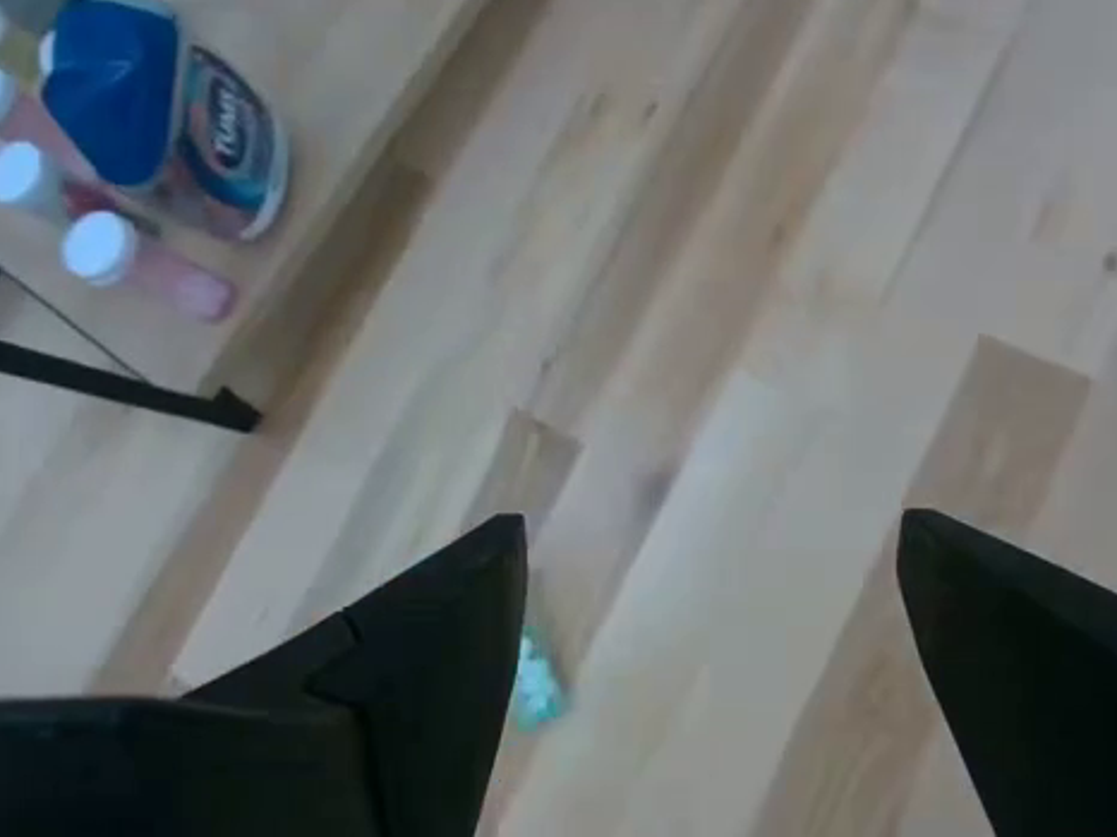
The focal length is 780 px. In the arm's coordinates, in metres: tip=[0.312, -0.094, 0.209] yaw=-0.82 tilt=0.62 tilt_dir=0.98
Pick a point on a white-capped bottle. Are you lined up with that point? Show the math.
White-capped bottle: at (113, 257)
Where the gripper would land if lowered straight down: (755, 588)
Error right in the picture: about -0.229 m
Error up in the picture: about 0.119 m
Picture right, in the arm's axes = (cos(yaw), sin(yaw)) = (cos(-0.82), sin(-0.82)) = (0.682, -0.731)
Picture up, in the arm's axes = (-sin(yaw), cos(yaw)) = (0.731, 0.682)
Move = error right * picture right + error up * picture up = -0.229 * (0.682, -0.731) + 0.119 * (0.731, 0.682) = (-0.069, 0.249) m
Goal = tip + move = (0.312, -0.094) + (-0.069, 0.249) = (0.243, 0.155) m
Length of the move = sqrt((-0.069)^2 + 0.249^2) = 0.258 m
Lined up (within 0.02 m)? 0.258 >= 0.02, so no
